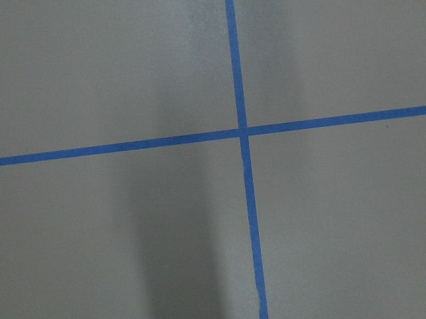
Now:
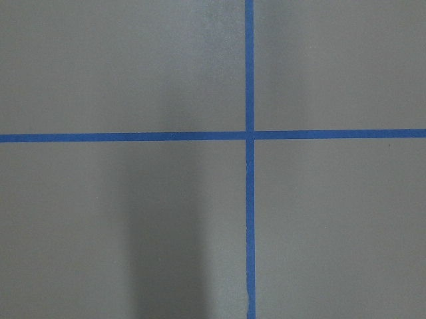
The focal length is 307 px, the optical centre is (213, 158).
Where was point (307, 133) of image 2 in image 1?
[301, 123]
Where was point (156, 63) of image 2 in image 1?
[143, 70]
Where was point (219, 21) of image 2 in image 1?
[201, 21]
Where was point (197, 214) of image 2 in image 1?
[199, 216]
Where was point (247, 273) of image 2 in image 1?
[255, 271]
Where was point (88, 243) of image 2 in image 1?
[95, 255]
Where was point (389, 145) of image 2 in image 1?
[387, 126]
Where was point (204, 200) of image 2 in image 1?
[205, 201]
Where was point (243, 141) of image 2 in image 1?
[238, 138]
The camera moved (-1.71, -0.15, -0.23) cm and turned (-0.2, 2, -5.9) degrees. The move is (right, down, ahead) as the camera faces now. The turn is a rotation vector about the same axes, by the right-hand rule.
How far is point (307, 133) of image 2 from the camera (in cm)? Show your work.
Same point in image 1: (301, 123)
Lens distortion: small
Corrected for the turn = (301, 123) rotated by (0.2, -2, 5.9) degrees = (293, 131)
Disparity in x = 293 − 307 = -14 px
Pixels from centre = 293 − 213 = 80 px
Depth = (focal length × move right − pixels from centre × move ahead) ÷ disparity = (307 × (-1.71) − 80 × (-0.23)) ÷ (-14) = (-524.97 − (-18.4)) ÷ (-14) = -506.57 ÷ (-14) = 36.2 cm
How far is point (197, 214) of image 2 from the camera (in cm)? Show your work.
Same point in image 1: (199, 216)
Lens distortion: small
Corrected for the turn = (199, 216) rotated by (0.2, -2, 5.9) degrees = (182, 213)
Disparity in x = 182 − 197 = -15 px
Pixels from centre = 182 − 213 = -31 px
Depth = (focal length × move right − pixels from centre × move ahead) ÷ disparity = (307 × (-1.71) − (-31) × (-0.23)) ÷ (-15) = (-524.97 − 7.13) ÷ (-15) = -532.1 ÷ (-15) = 35.5 cm
